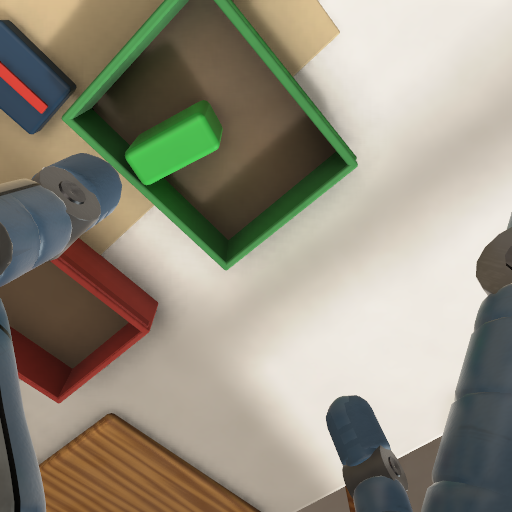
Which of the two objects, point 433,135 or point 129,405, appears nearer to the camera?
point 433,135

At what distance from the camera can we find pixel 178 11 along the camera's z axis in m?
0.296

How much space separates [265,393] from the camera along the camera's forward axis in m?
0.477

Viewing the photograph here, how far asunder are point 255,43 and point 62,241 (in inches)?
9.20

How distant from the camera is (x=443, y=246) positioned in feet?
1.285

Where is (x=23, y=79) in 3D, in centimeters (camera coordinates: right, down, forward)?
(-16.2, -12.3, 30.8)

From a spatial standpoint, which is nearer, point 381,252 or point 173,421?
point 381,252

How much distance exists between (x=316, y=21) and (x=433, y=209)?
0.178m

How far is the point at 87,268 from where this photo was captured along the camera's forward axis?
1.203 ft

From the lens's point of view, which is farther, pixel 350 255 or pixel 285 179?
pixel 350 255

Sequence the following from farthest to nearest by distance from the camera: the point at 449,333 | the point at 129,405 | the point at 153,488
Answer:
the point at 153,488
the point at 129,405
the point at 449,333

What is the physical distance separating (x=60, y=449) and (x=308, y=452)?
0.289 meters

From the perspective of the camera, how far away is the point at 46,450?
0.519 metres

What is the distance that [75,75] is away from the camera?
0.320m

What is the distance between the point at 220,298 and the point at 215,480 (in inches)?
10.73

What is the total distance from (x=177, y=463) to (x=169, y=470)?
13 mm

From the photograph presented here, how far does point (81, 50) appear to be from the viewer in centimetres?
31.2

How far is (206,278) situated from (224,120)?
5.70 inches

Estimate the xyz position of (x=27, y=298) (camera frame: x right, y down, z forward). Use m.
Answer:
(-0.212, 0.039, 0.409)

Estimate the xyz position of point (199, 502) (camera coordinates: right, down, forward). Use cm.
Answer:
(-7.0, 30.5, 54.6)

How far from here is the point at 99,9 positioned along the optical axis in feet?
0.985

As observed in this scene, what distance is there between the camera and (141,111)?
33.0 cm

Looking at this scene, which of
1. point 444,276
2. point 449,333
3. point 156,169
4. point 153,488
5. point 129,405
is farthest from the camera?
point 153,488
